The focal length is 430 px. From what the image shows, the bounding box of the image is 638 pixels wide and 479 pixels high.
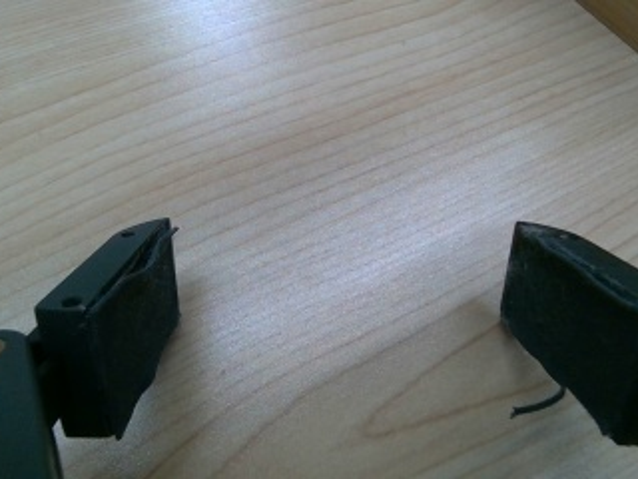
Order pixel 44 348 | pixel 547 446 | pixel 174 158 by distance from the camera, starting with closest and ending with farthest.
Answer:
pixel 44 348, pixel 547 446, pixel 174 158

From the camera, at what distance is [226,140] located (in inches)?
5.00

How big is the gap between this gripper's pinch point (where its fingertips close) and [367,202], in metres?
0.018

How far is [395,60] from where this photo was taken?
0.146 meters

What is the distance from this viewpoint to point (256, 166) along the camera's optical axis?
12.4 centimetres

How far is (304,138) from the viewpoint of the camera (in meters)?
0.129

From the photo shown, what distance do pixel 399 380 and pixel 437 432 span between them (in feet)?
0.043

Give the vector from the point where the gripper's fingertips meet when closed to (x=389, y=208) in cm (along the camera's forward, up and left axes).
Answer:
(0.8, 1.1, -1.5)

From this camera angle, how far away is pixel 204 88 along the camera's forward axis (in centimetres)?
13.5

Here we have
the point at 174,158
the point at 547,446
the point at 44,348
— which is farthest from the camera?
the point at 174,158

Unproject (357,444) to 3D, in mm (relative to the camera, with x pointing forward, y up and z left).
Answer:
(94, -44, -8)

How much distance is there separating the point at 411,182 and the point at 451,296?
0.113 ft

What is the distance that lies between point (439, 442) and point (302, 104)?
10.0 cm

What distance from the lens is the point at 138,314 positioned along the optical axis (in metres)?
0.072

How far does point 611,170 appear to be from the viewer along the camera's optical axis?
5.14 inches

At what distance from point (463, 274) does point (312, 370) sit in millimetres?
46

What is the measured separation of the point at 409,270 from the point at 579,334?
4.5cm

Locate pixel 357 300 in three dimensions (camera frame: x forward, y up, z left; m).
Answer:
(0.108, -0.015, -0.009)

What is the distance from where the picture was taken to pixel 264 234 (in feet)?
0.375

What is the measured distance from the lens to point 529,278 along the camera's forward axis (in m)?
0.085

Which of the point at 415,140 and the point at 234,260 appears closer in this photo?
the point at 234,260

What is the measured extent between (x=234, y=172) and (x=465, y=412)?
84mm

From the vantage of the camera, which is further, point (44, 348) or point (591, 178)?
point (591, 178)

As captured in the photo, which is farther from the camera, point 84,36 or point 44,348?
point 84,36

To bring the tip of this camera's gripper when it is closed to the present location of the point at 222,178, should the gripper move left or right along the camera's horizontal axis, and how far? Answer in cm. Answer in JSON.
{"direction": "left", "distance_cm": 3.2}

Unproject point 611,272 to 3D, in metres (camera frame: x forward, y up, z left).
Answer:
(0.070, -0.005, -0.046)

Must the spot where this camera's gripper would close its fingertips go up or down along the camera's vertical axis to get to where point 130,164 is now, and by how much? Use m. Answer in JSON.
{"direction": "up", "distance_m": 0.023}
